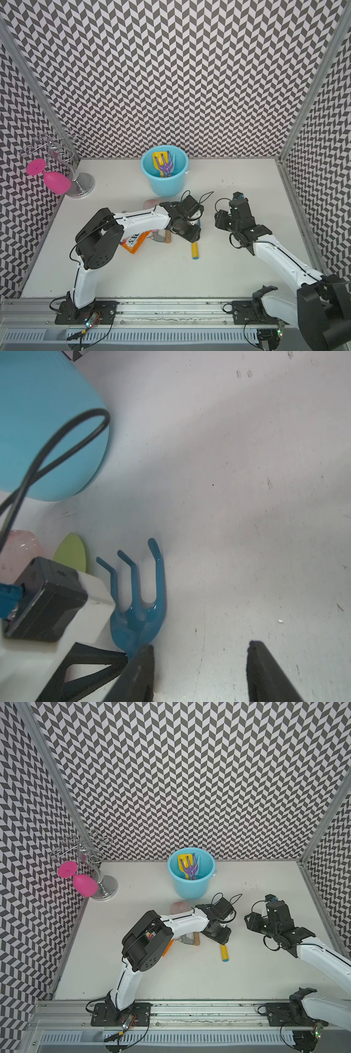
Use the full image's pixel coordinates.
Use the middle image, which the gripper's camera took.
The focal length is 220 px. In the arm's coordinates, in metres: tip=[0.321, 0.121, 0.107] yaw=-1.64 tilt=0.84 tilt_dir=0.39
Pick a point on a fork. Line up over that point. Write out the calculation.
Fork: pixel (142, 608)
Going straight down, the gripper lands at: (184, 648)
Error right in the image: about -0.092 m
Error up in the image: about 0.005 m
Image right, in the arm's axes = (cos(yaw), sin(yaw)) = (cos(-1.64), sin(-1.64)) = (-0.069, -0.998)
Image up, in the arm's axes = (-sin(yaw), cos(yaw)) = (0.998, -0.069)
Move = error right * image right + error up * image up = -0.092 * (-0.069, -0.998) + 0.005 * (0.998, -0.069) = (0.011, 0.091) m
New position = tip + move = (0.321, 0.121) + (0.011, 0.091) = (0.332, 0.212) m
Distance to move = sqrt(0.011^2 + 0.091^2) = 0.092 m
Already lined up (within 0.02 m)? 0.092 >= 0.02, so no
